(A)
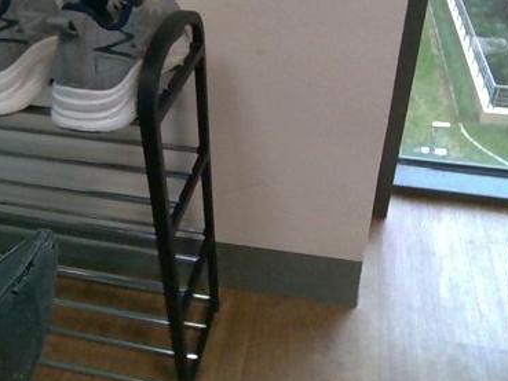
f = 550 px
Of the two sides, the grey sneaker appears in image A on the left.
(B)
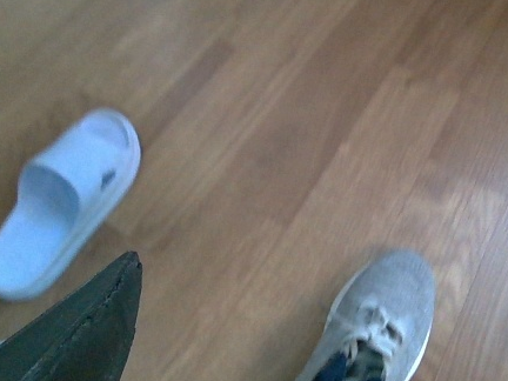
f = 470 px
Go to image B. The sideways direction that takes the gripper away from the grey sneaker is left.
